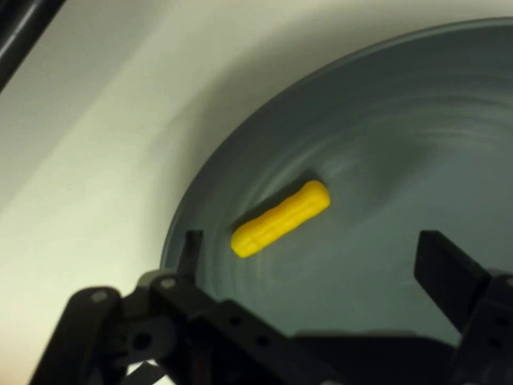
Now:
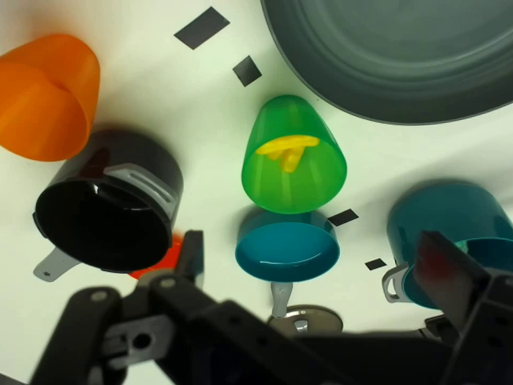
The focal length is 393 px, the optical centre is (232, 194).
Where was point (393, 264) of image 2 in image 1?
out of view
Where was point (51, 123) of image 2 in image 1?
out of view
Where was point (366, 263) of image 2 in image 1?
out of view
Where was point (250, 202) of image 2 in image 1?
out of view
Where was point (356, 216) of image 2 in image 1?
out of view
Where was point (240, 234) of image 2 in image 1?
out of view
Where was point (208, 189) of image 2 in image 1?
out of view
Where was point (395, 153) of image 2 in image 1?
out of view
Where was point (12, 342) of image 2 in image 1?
out of view
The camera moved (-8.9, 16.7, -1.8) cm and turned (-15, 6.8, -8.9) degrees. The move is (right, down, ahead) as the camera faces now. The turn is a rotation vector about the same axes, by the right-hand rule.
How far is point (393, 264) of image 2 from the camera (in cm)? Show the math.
In image 1: out of view, so can't triangulate
Estimated depth ≈ 49.1 cm
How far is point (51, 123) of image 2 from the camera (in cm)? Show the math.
In image 1: out of view, so can't triangulate
Estimated depth ≈ 31.5 cm
